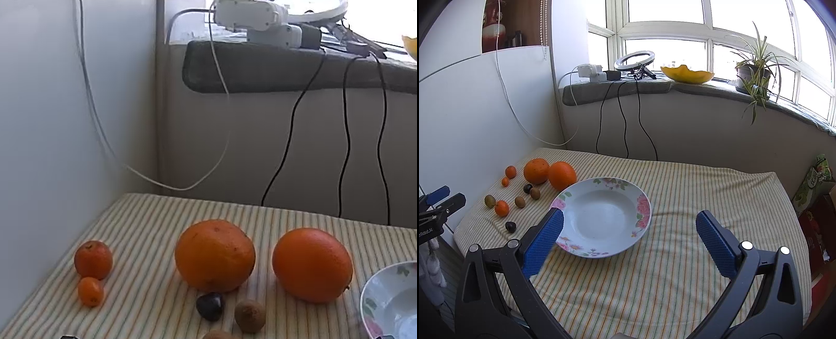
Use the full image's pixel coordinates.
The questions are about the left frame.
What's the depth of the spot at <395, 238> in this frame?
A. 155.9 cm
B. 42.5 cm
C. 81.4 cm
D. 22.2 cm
B.
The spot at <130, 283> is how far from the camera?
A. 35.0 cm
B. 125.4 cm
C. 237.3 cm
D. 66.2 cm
A.
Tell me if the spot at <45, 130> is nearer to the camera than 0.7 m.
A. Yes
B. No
A.
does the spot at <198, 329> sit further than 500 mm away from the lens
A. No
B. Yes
A.
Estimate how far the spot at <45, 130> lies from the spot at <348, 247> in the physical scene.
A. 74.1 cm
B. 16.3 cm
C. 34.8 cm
C.
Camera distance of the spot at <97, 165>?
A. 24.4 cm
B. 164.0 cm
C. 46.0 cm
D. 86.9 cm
C.
